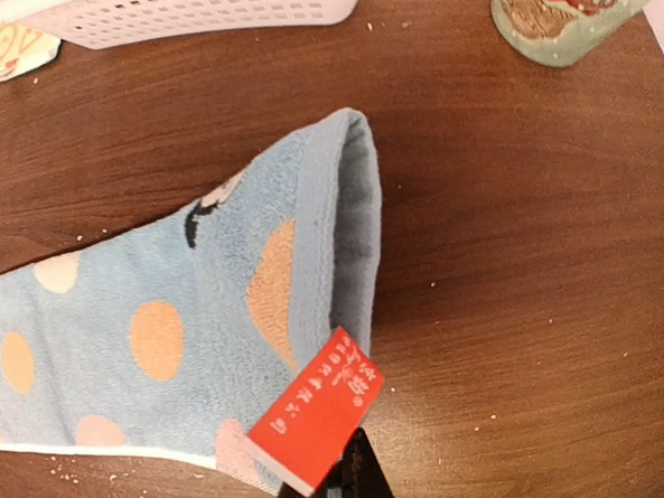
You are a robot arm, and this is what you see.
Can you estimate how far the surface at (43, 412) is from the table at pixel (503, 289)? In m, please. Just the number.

0.306

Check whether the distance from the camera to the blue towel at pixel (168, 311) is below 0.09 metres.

No

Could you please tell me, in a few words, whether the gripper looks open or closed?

Mostly hidden, so unclear

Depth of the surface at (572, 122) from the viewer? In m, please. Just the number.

0.198

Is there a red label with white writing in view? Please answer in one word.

Yes

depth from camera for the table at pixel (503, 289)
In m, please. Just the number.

0.193

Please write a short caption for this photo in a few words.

Spotted towel on a wooden surface

